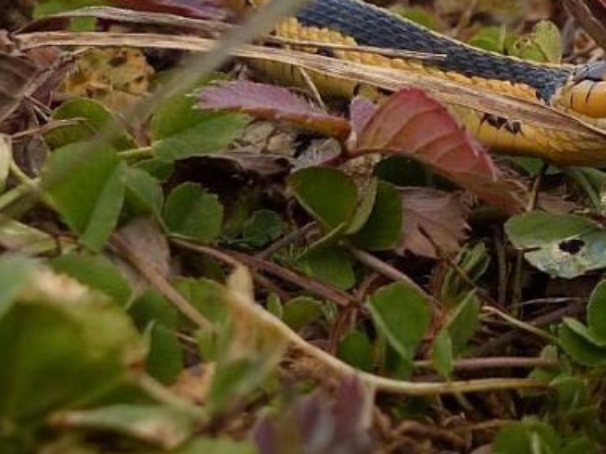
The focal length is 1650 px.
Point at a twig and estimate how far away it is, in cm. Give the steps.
Position in the image: (368, 376)
Edge pixels: (227, 299), (544, 389)
Size in pixels = √((544 - 227)² + (389 - 299)²) = 330 px
True size ≈ 3.9 cm
Distance from the camera = focal length · true size / size in pixels = 1650 · 3.9 / 330 = 19.5 cm
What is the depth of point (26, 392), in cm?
16.9
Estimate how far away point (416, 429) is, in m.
0.20
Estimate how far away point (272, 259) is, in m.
0.22
